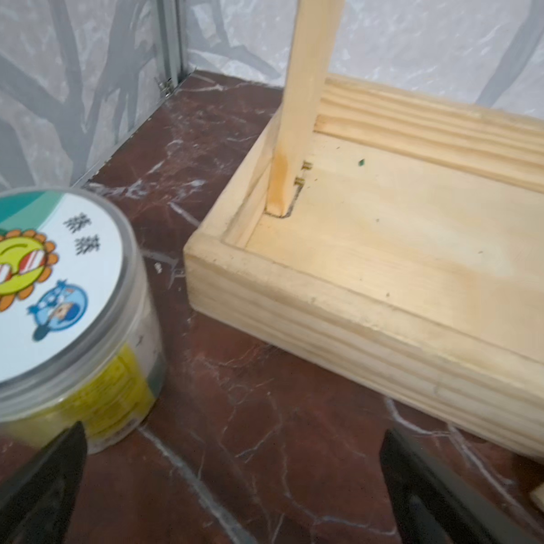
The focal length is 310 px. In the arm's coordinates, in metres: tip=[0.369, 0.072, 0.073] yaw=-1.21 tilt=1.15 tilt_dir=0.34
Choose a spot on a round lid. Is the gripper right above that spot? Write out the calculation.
Round lid: pixel (3, 284)
Going straight down, the gripper lands at: (227, 474)
Gap right in the image ≈ -0.074 m
Gap up in the image ≈ 0.038 m
Image right, in the arm's axes = (cos(yaw), sin(yaw)) = (cos(-1.21), sin(-1.21)) = (0.353, -0.936)
Image up, in the arm's axes = (-sin(yaw), cos(yaw)) = (0.936, 0.353)
Move = gap right * image right + gap up * image up = -0.074 * (0.353, -0.936) + 0.038 * (0.936, 0.353) = (0.009, 0.083) m
Goal = tip + move = (0.369, 0.072) + (0.009, 0.083) = (0.378, 0.155) m
Length of the move = sqrt(0.009^2 + 0.083^2) = 0.083 m
Lined up (within 0.02 m)? 0.083 >= 0.02, so no
